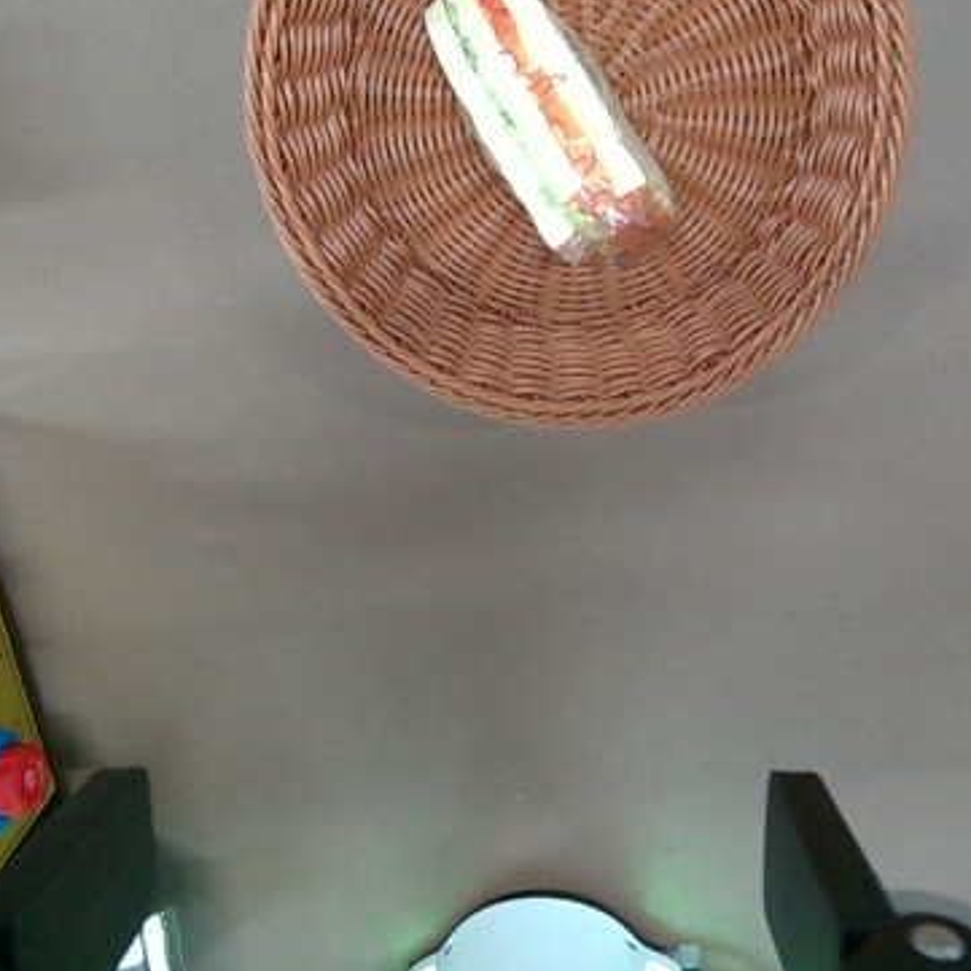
Is the sandwich at x=544, y=95 right of the gripper or left of it?
right
Quick one: fingertip distance to the round reddish-brown basket at x=351, y=248? Use centimetres. Number only.
38.6
Would the hand remain short of the sandwich at x=544, y=95 following a 62 centimetres forward move along its axis?
Nope
